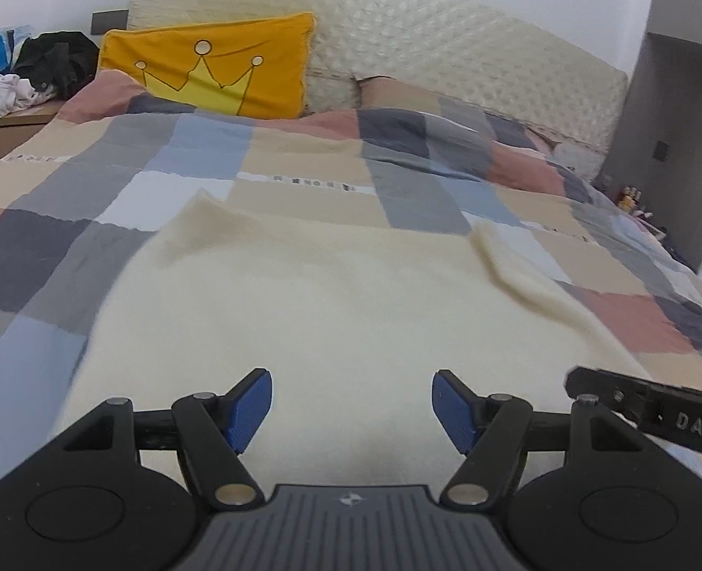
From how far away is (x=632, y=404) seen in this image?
203mm

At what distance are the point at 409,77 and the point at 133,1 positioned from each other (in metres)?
0.949

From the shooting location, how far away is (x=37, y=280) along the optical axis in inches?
12.58

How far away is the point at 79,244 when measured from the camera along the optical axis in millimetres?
384

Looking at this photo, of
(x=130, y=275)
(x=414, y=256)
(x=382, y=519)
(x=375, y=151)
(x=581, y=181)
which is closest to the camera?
(x=382, y=519)

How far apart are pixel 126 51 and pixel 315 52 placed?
568mm

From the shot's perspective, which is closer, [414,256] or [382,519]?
[382,519]

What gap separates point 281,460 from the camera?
0.739 feet

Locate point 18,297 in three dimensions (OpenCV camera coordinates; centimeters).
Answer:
(-33.6, 1.2, 29.3)

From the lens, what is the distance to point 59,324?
28.8cm

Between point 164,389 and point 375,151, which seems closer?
point 164,389

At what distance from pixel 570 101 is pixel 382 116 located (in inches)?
31.31

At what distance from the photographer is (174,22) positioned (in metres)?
0.926

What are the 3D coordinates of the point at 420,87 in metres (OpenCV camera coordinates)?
(0.214, -0.613, 1.106)

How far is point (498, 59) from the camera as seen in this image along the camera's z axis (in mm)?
1080

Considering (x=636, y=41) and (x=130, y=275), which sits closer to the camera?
(x=130, y=275)

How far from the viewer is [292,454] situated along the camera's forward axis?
231 millimetres

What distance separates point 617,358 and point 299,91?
100.2cm

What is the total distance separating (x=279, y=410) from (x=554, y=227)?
786 millimetres

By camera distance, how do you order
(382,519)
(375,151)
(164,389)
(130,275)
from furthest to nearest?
(375,151)
(130,275)
(164,389)
(382,519)

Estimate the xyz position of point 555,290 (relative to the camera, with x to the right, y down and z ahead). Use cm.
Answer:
(23.0, 0.6, 40.5)

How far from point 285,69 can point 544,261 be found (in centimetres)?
82.0

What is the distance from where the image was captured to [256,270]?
356mm
